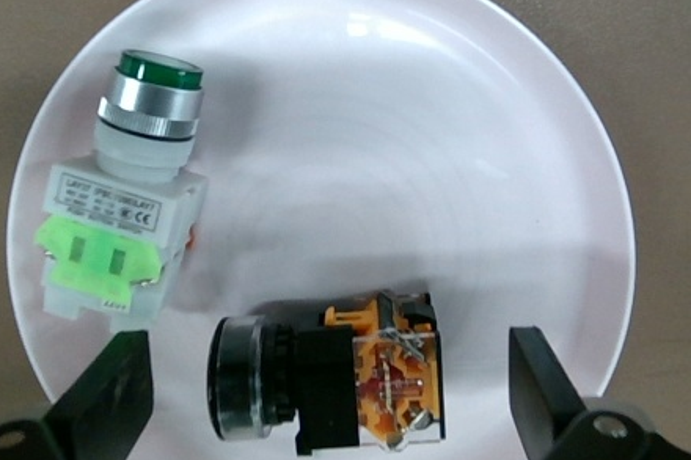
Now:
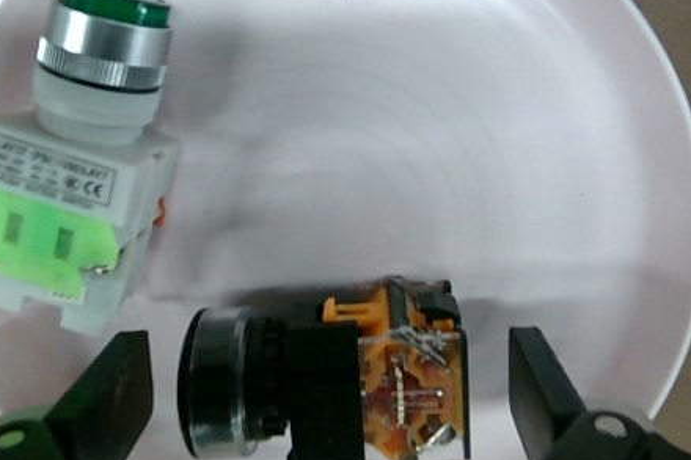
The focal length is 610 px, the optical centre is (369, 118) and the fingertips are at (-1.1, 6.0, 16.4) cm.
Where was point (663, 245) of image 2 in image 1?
[600, 255]
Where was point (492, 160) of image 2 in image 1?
[461, 190]
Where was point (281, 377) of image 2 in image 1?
[291, 371]
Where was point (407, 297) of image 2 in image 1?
[394, 306]
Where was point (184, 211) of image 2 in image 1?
[210, 235]
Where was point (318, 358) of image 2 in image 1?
[320, 356]
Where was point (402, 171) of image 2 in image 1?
[389, 202]
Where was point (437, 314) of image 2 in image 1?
[418, 319]
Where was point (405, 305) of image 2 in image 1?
[392, 312]
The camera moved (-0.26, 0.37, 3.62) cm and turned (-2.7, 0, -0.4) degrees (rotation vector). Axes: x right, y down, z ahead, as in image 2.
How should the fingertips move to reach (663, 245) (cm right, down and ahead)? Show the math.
Same point in image 1: (600, 255)
Lens distortion: small
With the camera's turn undone = (600, 255) rotated by (2.7, 0, 0.4) degrees = (597, 227)
Shift in x = 597 − 663 = -66 px
Pixels from centre = 597 − 369 = 228 px
Depth = (focal length × move right − pixels from centre × move ahead) ÷ shift = (610 × (-0.26) − 228 × 3.62) ÷ (-66) = (-158.6 − 825.36) ÷ (-66) = -983.96 ÷ (-66) = 14.9 cm
Right of the camera = (x − centre x) × depth ÷ focal length = (663 − 369) × 14.9 ÷ 610 = 7.2 cm
Down from the camera = (y − centre y) × depth ÷ focal length = (245 − 118) × 14.9 ÷ 610 = 3.1 cm
From the fingertips = (right, down, depth) − fingertips = (7.2, 3.1, 14.9) − (-1.1, 6.0, 16.4) = (8.3, -2.9, -1.5) cm
Would the fingertips close on that exact spot? no
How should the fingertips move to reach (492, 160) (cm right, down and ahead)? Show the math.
Same point in image 1: (461, 190)
Lens distortion: small
With the camera's turn undone = (461, 190) rotated by (2.7, 0, 0.4) degrees = (460, 162)
Shift in x = 460 − 492 = -32 px
Pixels from centre = 460 − 369 = 91 px
Depth = (focal length × move right − pixels from centre × move ahead) ÷ shift = (610 × (-0.26) − 91 × 3.62) ÷ (-32) = (-158.6 − 329.42) ÷ (-32) = -488.02 ÷ (-32) = 15.3 cm
Right of the camera = (x − centre x) × depth ÷ focal length = (492 − 369) × 15.3 ÷ 610 = 3.1 cm
Down from the camera = (y − centre y) × depth ÷ focal length = (160 − 118) × 15.3 ÷ 610 = 1.1 cm
From the fingertips = (right, down, depth) − fingertips = (3.1, 1.1, 15.3) − (-1.1, 6.0, 16.4) = (4.2, -4.9, -1.1) cm
Would the fingertips close on that exact spot? no
